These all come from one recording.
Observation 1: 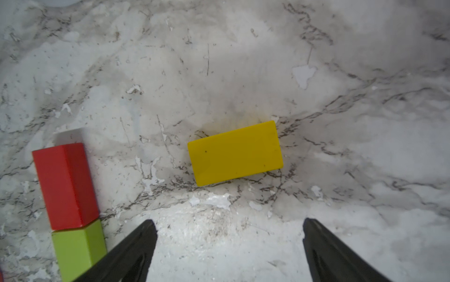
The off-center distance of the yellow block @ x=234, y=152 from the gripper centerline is 0.5 cm to the right.
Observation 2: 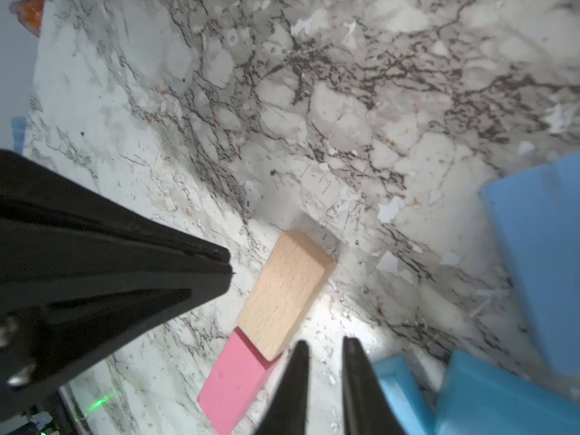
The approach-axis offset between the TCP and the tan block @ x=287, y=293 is 2.9 cm.
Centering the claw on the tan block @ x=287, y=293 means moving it 1.7 cm to the left and 0.2 cm up.
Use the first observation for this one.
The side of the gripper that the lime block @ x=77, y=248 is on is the left.
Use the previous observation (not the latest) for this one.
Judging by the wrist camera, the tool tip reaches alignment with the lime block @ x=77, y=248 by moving down.
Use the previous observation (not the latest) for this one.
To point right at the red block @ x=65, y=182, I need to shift 12.2 cm to the left and 0.8 cm up.
